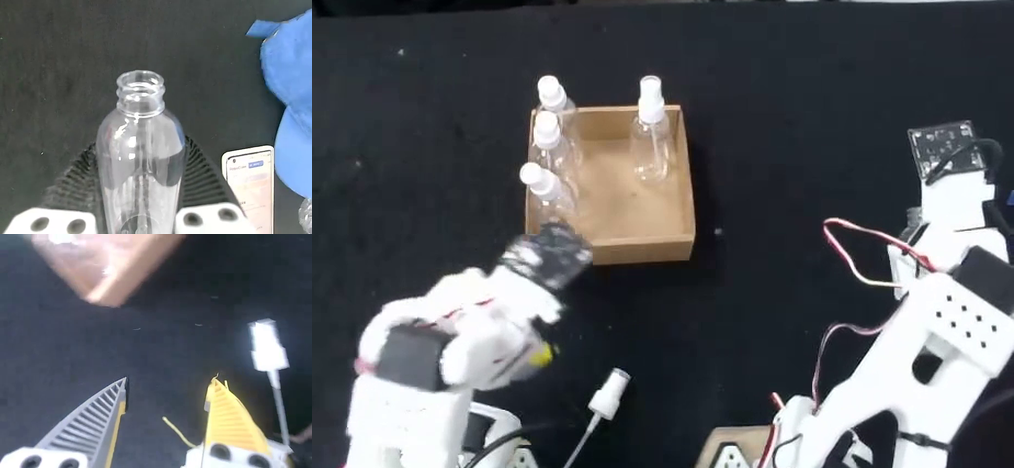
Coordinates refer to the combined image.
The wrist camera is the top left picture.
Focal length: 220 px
- What's the z-distance of point [285, 40] from the camera?
A: 10 inches
B: 17 inches
C: 47 inches
D: 28 inches
- A
- Please report the distance between the lens and the phone near [246, 179].
A: 10 inches
B: 6 inches
- A
- need distance the phone near [246, 179] to point [285, 40]
A: 4 inches
B: 2 inches
C: 12 inches
D: 7 inches
- D
- How far away does point [182, 28] sit from the point where this was shot?
A: 9 inches
B: 20 inches
C: 4 inches
- A
- Which is closer: point [93, 132], point [262, 148]?
A: point [262, 148]
B: point [93, 132]
- B
